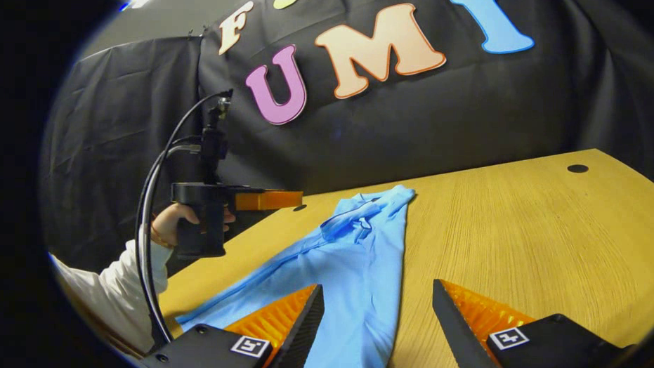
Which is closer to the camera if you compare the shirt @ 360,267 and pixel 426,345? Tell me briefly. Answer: Looking at the shirt @ 360,267 and pixel 426,345, what sits nearer the lens is pixel 426,345.
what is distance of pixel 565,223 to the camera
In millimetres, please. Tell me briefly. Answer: In camera coordinates, pixel 565,223 has a depth of 177 mm.
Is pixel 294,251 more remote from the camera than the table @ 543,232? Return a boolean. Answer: True
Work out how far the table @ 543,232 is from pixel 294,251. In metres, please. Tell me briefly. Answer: A straight line from the table @ 543,232 to pixel 294,251 would be 0.433 m long.
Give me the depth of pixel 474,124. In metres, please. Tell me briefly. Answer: Pixel 474,124 is at a depth of 0.500 m.
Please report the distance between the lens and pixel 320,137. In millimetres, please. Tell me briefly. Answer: Pixel 320,137 has a depth from the camera of 763 mm.
